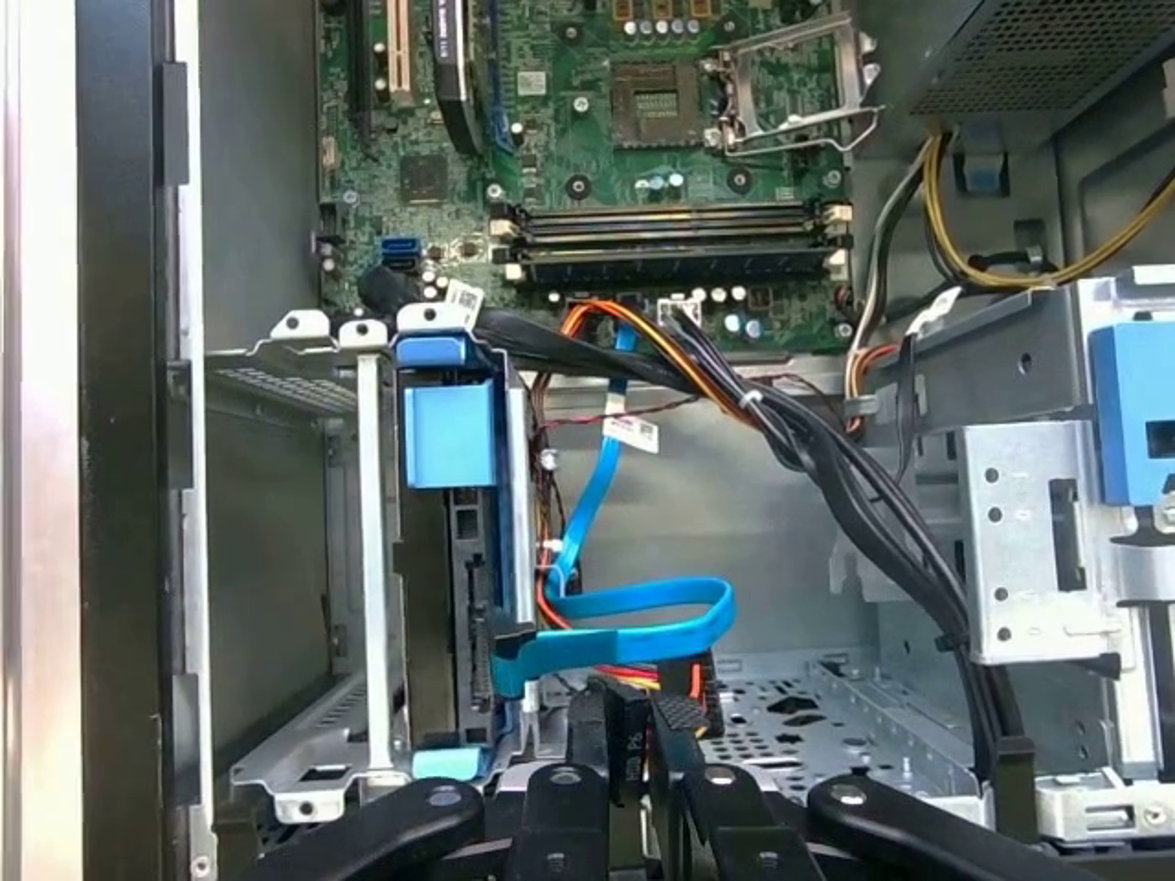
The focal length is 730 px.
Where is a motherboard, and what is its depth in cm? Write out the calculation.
Pixel: (524, 147)
Opposite edges: (322, 177), (845, 177)
Apparent size = 845 - 322 = 523 px
Actual size: about 24.4 cm
Depth = focal length * actual size / apparent size = 730 * 24.4 / 523 = 34.1 cm
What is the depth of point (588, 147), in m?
0.340
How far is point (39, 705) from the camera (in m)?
0.169
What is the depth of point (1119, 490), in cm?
18.0
